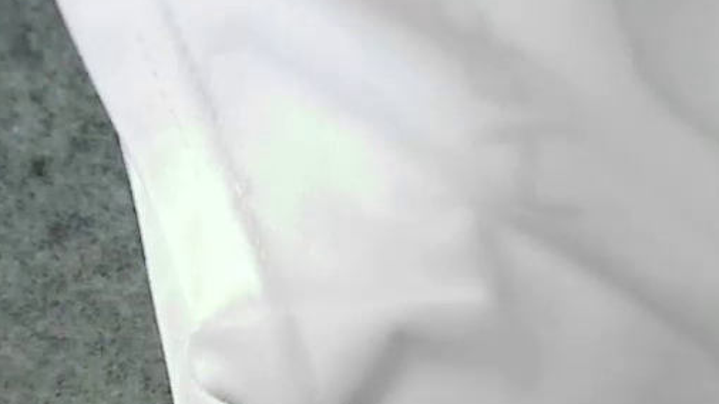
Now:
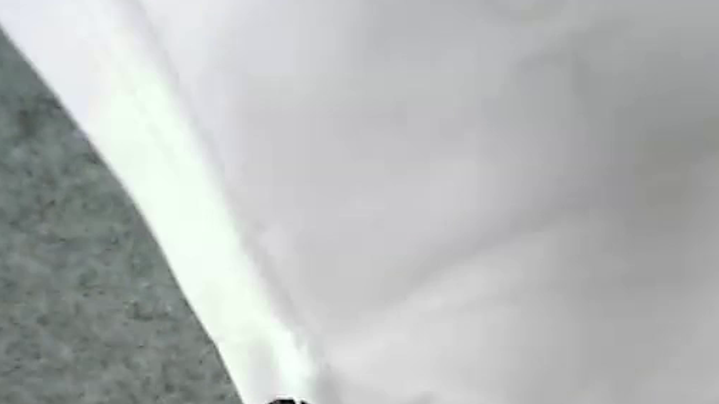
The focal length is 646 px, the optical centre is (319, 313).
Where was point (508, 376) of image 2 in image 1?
out of view
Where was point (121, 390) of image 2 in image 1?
out of view
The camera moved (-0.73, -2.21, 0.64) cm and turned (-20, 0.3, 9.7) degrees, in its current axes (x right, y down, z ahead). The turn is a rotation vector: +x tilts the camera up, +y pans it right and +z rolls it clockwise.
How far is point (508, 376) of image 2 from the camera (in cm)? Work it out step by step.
Same point in image 1: out of view, so can't triangulate
Estimated depth ~ 15.5 cm
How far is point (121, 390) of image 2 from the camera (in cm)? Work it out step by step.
Same point in image 1: out of view, so can't triangulate
Estimated depth ~ 16.5 cm
